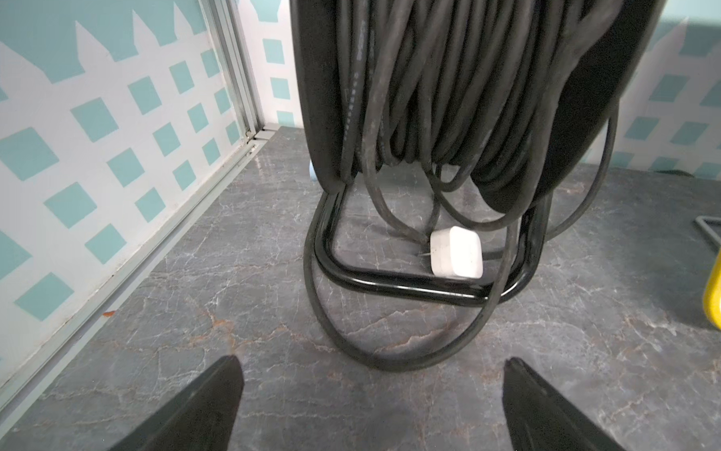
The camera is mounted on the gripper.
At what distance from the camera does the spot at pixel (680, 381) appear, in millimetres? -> 183
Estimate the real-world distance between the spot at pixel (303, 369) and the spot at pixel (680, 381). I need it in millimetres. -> 266
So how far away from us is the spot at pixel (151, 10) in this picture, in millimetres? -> 300
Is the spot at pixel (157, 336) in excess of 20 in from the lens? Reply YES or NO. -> NO.
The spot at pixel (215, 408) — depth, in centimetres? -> 8
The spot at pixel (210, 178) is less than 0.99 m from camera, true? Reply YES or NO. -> YES.
